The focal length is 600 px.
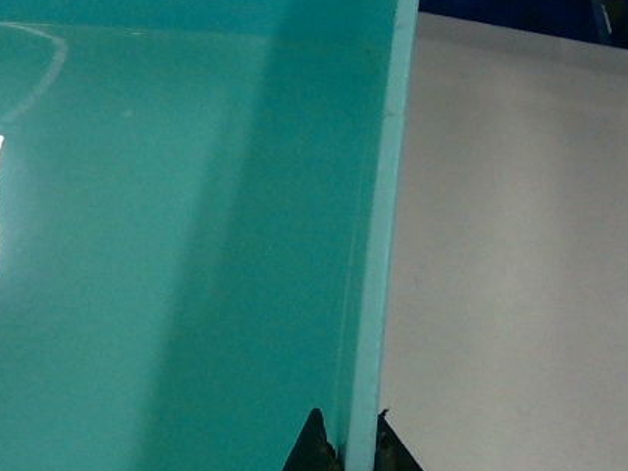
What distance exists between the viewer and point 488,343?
34.6cm

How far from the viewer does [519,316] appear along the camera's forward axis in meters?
0.356

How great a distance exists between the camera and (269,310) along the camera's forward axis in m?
0.196

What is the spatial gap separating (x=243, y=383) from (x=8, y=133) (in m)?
0.134

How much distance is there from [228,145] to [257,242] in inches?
1.58

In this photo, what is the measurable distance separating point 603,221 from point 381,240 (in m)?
0.346

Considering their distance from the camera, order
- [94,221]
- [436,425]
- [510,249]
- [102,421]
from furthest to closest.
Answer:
[510,249], [436,425], [94,221], [102,421]

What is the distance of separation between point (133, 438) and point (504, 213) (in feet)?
0.944

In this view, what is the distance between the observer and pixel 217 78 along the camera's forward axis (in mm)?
233

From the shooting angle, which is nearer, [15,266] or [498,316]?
[15,266]

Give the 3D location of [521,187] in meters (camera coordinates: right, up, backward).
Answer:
(0.137, 0.031, -0.405)

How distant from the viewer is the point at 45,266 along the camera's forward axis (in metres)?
0.206

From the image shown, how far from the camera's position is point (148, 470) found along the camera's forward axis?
0.177 meters

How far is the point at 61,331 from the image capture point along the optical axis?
196 mm

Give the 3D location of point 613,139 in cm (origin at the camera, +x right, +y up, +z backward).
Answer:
(20.9, 6.6, -43.3)

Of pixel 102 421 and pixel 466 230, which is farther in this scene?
pixel 466 230

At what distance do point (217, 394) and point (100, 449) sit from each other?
1.59 inches

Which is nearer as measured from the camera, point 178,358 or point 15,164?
point 178,358

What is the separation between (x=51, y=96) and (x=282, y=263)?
0.377 ft

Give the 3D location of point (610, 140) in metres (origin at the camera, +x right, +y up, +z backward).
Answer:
(0.207, 0.065, -0.433)

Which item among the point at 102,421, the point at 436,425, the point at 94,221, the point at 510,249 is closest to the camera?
the point at 102,421

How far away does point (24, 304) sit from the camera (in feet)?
0.657

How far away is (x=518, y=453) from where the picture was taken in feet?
1.042
